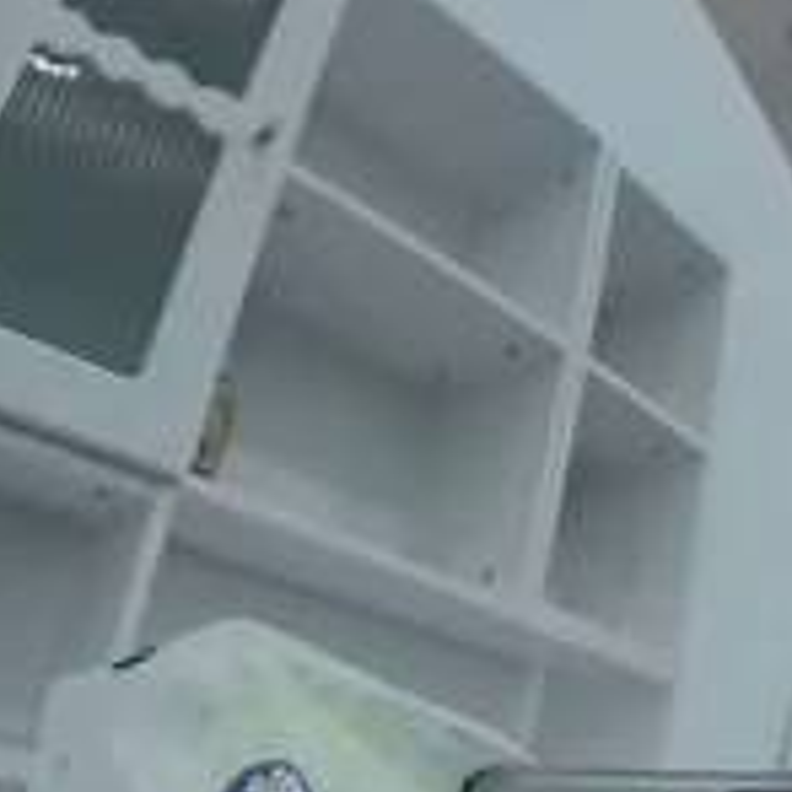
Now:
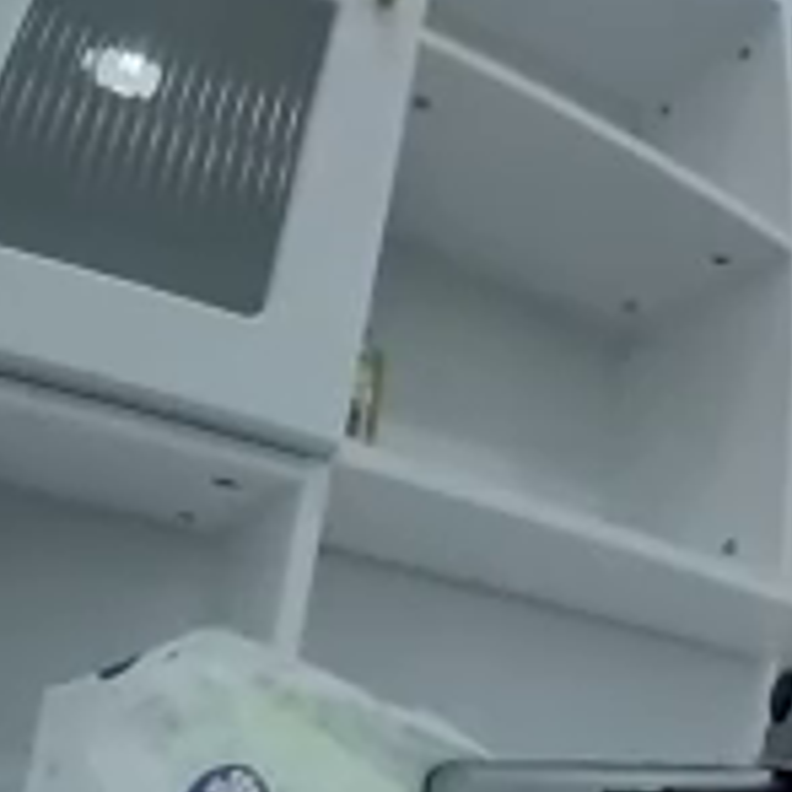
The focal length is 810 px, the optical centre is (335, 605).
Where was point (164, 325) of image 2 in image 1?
[68, 380]
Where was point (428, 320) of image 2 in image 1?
[282, 371]
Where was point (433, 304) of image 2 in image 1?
[289, 358]
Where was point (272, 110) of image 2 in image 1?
[165, 219]
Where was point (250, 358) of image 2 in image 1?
[126, 409]
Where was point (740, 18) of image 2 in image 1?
[568, 149]
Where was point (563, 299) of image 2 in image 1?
[390, 363]
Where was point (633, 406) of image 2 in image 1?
[435, 456]
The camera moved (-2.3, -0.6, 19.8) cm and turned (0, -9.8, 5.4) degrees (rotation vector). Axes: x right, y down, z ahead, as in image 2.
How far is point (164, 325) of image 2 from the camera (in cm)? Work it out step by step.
In image 1: (68, 380)
Lens distortion: too large to triangulate
Depth by eye ≈ 41.5 cm
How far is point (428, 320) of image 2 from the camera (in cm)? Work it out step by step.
In image 1: (282, 371)
Lens distortion: too large to triangulate
Depth by eye ≈ 75.9 cm
